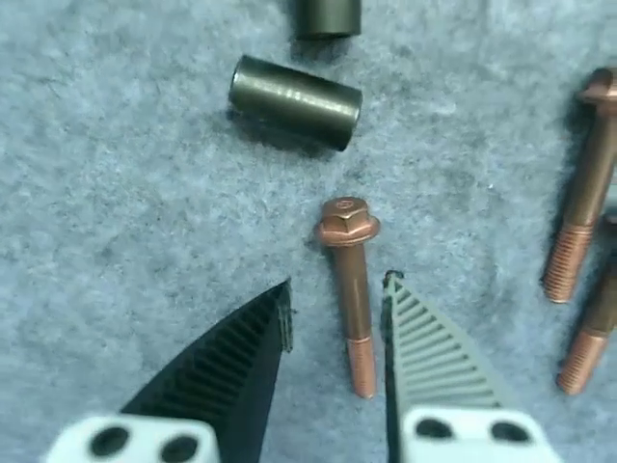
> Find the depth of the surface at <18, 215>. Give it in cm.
13.6 centimeters
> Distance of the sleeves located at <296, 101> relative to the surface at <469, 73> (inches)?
2.1 inches
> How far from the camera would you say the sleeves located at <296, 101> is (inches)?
4.5 inches
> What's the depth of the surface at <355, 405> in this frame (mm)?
163 millimeters
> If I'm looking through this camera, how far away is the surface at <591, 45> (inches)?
5.0 inches
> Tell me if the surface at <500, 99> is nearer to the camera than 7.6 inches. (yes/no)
Yes
